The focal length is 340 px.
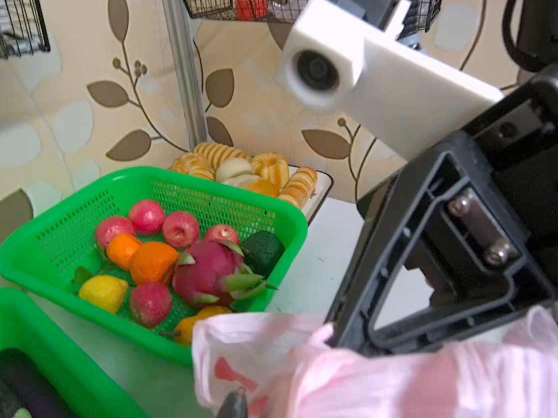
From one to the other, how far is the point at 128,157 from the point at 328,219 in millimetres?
415

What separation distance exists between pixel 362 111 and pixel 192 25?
68.3 centimetres

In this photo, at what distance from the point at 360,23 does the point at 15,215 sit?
0.582 metres

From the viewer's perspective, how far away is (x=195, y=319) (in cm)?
36.9

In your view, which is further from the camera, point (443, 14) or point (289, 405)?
point (443, 14)

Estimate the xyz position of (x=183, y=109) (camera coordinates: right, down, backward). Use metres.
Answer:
(-0.221, -0.216, -0.792)

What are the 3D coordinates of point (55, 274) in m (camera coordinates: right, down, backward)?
(-0.331, 0.092, -0.502)

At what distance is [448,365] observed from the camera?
0.076 meters

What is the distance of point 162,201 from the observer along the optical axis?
1.990ft

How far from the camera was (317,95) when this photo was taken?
0.149 meters

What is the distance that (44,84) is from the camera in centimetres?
51.9

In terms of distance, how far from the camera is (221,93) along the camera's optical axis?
77.1 cm

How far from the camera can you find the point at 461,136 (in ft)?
0.399

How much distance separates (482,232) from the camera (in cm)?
11.9

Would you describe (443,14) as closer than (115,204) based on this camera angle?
Yes

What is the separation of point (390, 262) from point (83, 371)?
314mm

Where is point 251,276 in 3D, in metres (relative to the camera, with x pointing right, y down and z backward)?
(-0.029, 0.068, -0.353)

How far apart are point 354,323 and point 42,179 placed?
23.41 inches

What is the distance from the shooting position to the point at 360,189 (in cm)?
72.8

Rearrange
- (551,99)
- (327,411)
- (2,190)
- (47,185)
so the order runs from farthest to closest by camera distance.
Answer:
(47,185), (2,190), (551,99), (327,411)

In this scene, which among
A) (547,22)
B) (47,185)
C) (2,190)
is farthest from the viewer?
(47,185)

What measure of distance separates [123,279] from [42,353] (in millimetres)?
160

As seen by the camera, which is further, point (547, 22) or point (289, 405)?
point (547, 22)
